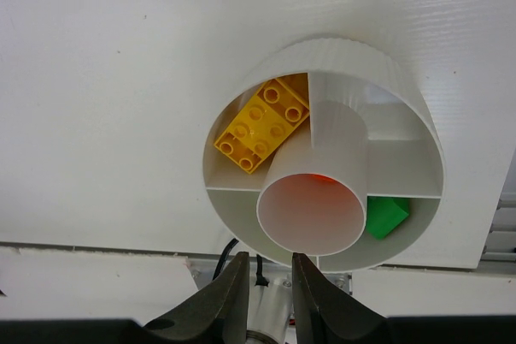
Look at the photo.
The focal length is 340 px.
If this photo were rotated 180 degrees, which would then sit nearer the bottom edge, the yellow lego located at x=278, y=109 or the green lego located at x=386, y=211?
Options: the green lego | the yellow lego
the yellow lego
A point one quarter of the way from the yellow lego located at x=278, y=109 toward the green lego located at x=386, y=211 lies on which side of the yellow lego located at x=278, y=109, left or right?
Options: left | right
right
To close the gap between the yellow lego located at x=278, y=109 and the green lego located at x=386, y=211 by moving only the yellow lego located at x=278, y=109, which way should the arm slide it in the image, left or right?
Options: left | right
right
